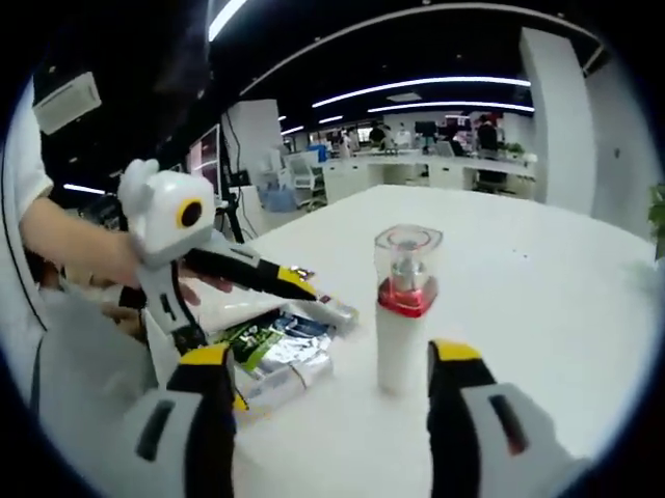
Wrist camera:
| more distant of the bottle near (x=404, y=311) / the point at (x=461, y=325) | The point at (x=461, y=325). |
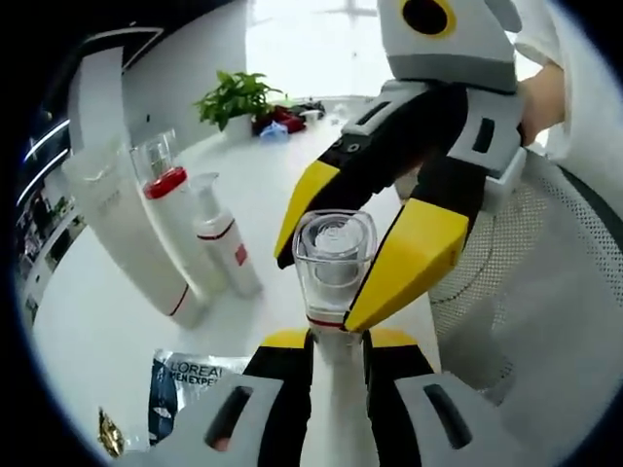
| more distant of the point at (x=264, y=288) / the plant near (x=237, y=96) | The plant near (x=237, y=96). |
